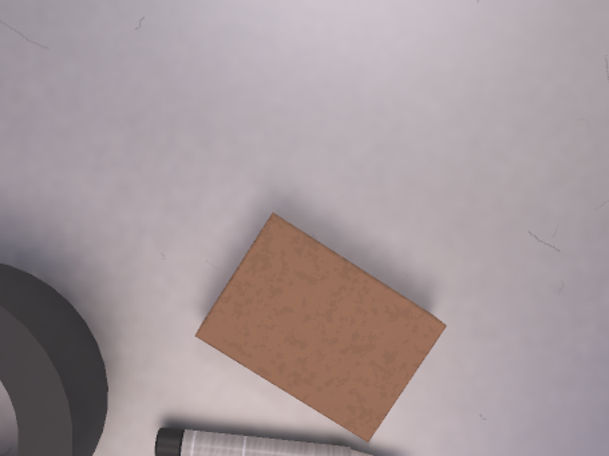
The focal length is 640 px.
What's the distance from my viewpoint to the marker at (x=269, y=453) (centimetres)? 26.0 cm
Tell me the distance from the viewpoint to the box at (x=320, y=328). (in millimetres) 246 mm
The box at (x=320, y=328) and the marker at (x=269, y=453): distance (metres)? 0.060 m
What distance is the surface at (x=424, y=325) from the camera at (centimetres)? 24.8 cm
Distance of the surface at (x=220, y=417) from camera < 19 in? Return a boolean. true
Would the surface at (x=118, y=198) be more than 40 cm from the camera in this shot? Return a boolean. false
